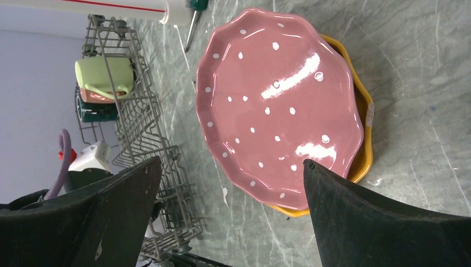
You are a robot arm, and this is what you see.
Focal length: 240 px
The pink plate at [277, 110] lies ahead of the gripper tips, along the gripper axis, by 0.087 meters.
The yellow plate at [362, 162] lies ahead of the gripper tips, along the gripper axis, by 0.023 meters.
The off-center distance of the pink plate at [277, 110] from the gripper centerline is 0.042 meters right.
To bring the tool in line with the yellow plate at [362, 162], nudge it right.
